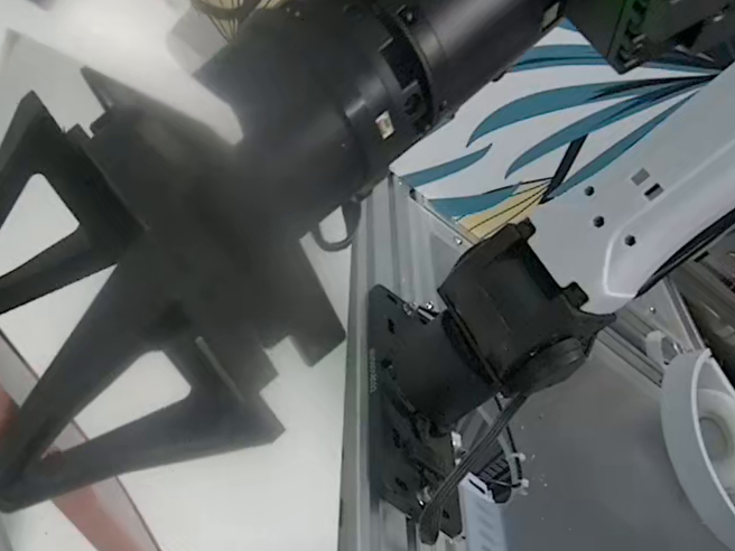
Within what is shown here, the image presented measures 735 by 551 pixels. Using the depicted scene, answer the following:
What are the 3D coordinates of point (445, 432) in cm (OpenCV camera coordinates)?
(4.7, 10.4, 57.5)

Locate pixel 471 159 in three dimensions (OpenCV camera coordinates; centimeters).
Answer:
(9.5, -11.3, 85.9)

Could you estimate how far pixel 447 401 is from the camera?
562mm

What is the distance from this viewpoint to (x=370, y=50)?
22.0 centimetres

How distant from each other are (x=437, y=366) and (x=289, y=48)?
37.5cm

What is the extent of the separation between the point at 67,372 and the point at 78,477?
0.031 m

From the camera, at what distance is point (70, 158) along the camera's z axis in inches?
8.59

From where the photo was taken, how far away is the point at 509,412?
55.0cm

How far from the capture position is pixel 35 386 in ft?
0.689

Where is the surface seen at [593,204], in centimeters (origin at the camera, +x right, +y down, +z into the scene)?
(12.0, -3.9, 50.3)

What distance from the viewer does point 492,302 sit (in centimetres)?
52.6

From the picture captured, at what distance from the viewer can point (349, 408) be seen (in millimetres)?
546

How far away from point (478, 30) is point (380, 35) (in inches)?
1.20

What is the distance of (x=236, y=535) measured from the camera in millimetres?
401

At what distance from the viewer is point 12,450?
20.6cm

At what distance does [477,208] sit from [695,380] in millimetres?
251

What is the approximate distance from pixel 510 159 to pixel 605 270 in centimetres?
38.0
